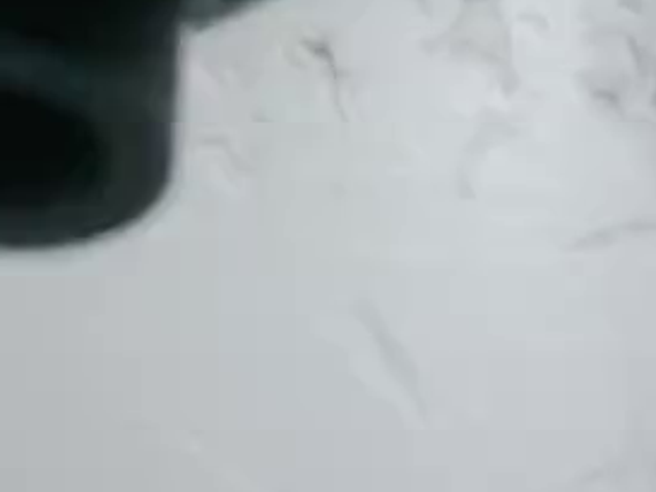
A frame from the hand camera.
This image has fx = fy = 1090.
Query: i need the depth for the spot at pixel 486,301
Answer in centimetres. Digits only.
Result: 21.4
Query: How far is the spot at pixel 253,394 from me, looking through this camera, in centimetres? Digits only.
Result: 21.8
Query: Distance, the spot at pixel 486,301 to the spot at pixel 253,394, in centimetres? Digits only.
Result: 4.9
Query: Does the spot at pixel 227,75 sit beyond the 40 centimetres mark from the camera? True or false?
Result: false
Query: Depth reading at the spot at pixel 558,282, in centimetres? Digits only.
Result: 21.3
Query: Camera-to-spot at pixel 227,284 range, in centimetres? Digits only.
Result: 21.3
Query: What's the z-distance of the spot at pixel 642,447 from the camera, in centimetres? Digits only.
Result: 22.2
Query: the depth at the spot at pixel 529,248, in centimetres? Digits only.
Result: 21.2
